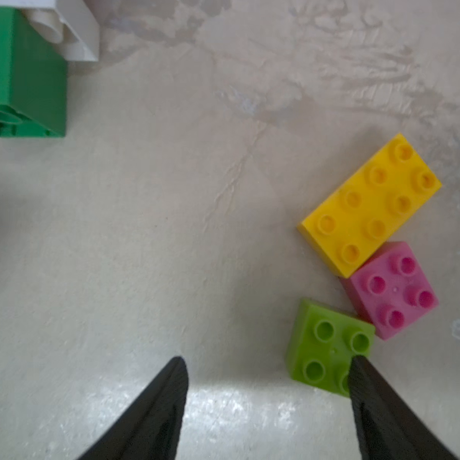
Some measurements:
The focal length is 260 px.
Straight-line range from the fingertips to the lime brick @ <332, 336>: 0.035 m.
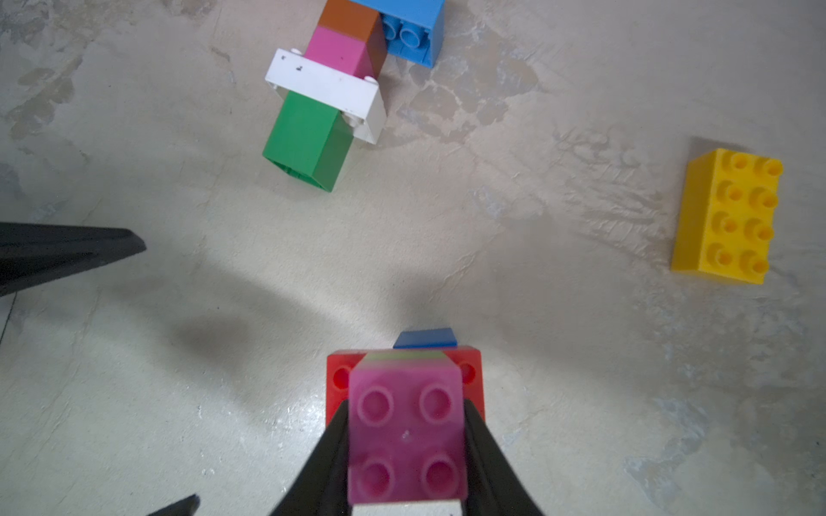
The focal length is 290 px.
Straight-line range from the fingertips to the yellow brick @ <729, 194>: 0.202 m.
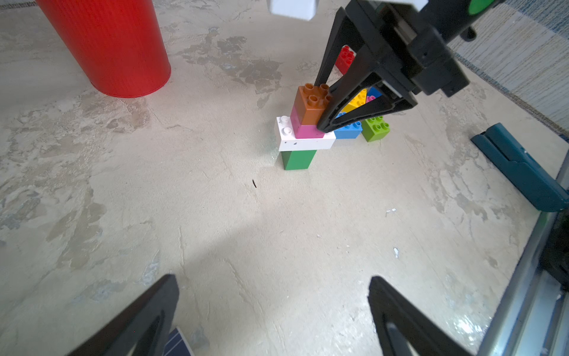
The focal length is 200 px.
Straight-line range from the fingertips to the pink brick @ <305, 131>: 0.146 m.
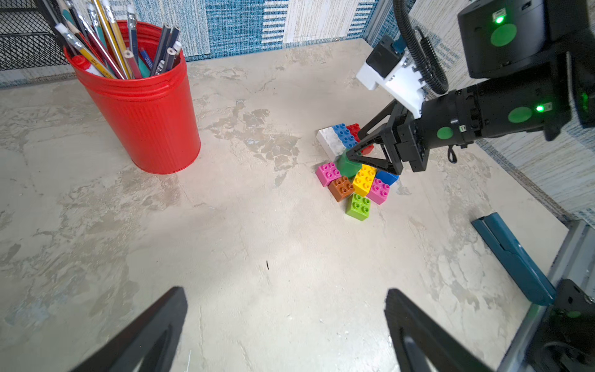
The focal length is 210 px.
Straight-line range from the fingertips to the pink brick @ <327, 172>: 0.290 m.
